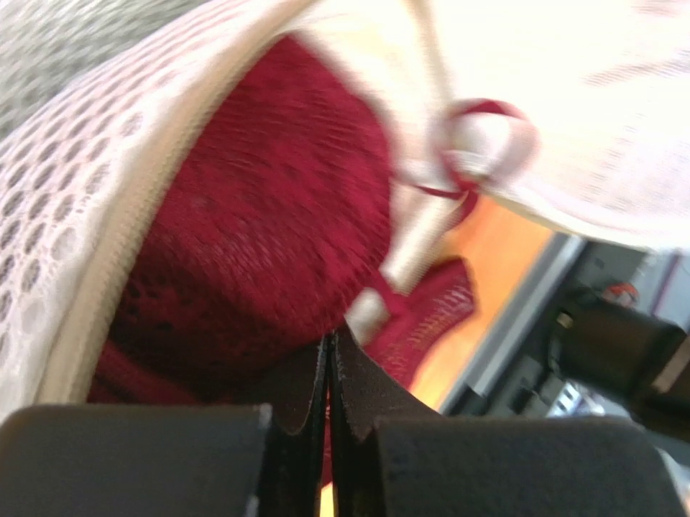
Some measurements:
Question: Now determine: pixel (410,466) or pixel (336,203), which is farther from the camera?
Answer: pixel (336,203)

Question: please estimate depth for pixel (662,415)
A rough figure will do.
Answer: 26 cm

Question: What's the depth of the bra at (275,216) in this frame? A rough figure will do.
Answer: 11 cm

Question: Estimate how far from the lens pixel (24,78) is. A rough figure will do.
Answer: 12 cm

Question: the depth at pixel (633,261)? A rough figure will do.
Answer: 37 cm

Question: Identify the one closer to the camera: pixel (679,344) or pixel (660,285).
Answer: pixel (679,344)

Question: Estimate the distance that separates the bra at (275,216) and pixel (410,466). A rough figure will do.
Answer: 9 cm

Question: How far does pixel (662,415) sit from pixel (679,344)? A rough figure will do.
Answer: 4 cm

